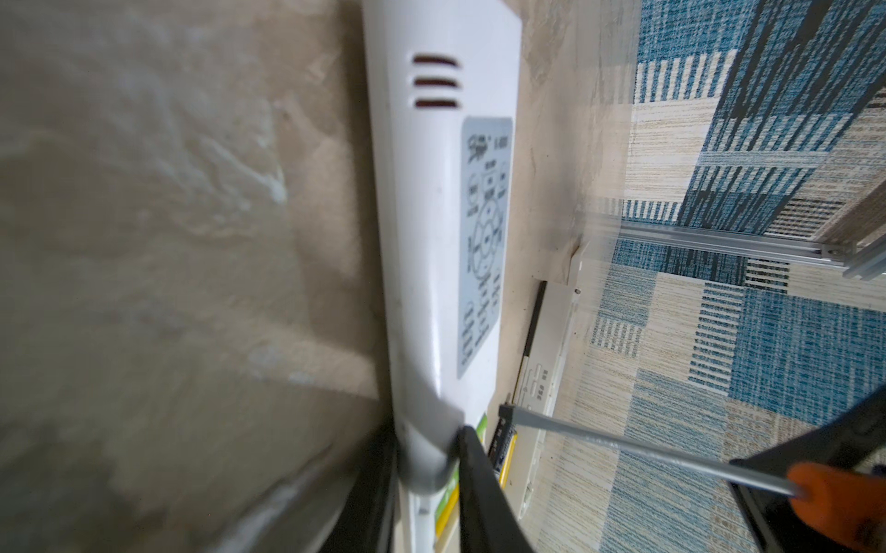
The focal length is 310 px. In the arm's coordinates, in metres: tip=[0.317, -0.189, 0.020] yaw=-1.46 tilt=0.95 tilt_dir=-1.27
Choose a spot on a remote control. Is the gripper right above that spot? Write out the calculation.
Remote control: pixel (432, 240)
Where the gripper would land: (395, 428)
Error right in the image ≈ -0.010 m (as if seen from straight overhead; perspective puts the point's pixel right of the landing spot)
Error up in the image ≈ 0.063 m
Image right, in the arm's axes = (cos(yaw), sin(yaw)) = (cos(-1.46), sin(-1.46)) = (0.111, -0.994)
Image up, in the arm's axes = (-sin(yaw), cos(yaw)) = (0.994, 0.111)
Move = error right · image right + error up · image up = -0.010 · (0.111, -0.994) + 0.063 · (0.994, 0.111) = (0.062, 0.017) m
New position = tip + move = (0.317, -0.189) + (0.062, 0.017) = (0.379, -0.172) m
Length of the move = √(0.062² + 0.017²) = 0.064 m
Lined up (within 0.02 m)? 0.064 ≥ 0.02, so no
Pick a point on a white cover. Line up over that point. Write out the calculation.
White cover: pixel (546, 344)
Where the gripper would land: (395, 428)
Error right in the image ≈ 0.136 m
Error up in the image ≈ -0.033 m (as if seen from straight overhead; perspective puts the point's pixel above the landing spot)
Image right, in the arm's axes = (cos(yaw), sin(yaw)) = (cos(-1.46), sin(-1.46)) = (0.111, -0.994)
Image up, in the arm's axes = (-sin(yaw), cos(yaw)) = (0.994, 0.111)
Move = error right · image right + error up · image up = 0.136 · (0.111, -0.994) + (-0.033) · (0.994, 0.111) = (-0.018, -0.139) m
New position = tip + move = (0.317, -0.189) + (-0.018, -0.139) = (0.299, -0.328) m
Length of the move = √((-0.018)² + (-0.139)²) = 0.140 m
Already lined up (within 0.02 m)? 0.140 ≥ 0.02, so no
